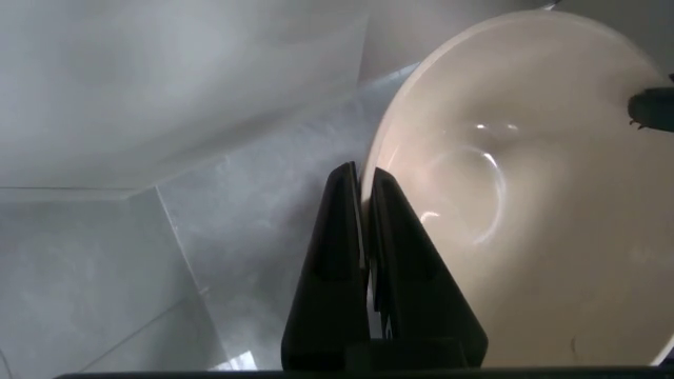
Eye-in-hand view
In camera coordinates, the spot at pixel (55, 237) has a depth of 16.4 in.
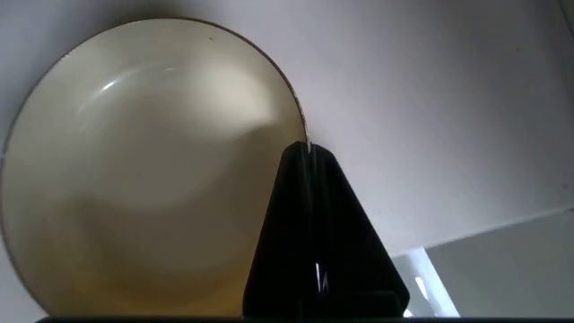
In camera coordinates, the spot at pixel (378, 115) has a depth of 6.1 in.
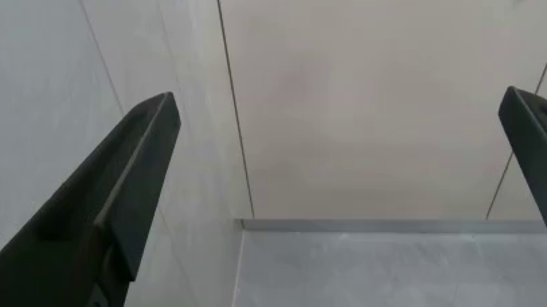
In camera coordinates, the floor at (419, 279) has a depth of 30.8 in.
